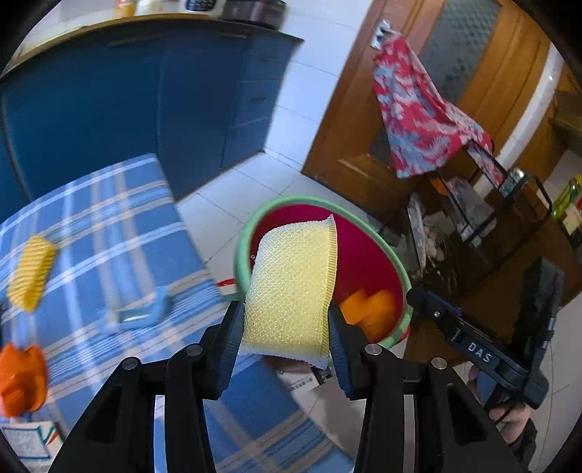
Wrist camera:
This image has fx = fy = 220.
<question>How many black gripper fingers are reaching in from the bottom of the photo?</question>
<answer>There are two black gripper fingers.</answer>
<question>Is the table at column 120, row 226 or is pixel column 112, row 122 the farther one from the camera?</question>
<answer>pixel column 112, row 122</answer>
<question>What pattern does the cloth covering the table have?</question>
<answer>It has a blue and white checked pattern.</answer>
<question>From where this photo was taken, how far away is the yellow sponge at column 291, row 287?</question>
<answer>0.124 m</answer>
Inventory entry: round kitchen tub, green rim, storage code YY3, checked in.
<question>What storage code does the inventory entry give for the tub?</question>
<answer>Storage code YY3</answer>
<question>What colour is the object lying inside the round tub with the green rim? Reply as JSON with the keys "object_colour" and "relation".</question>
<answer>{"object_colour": "orange", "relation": "in the tub"}</answer>
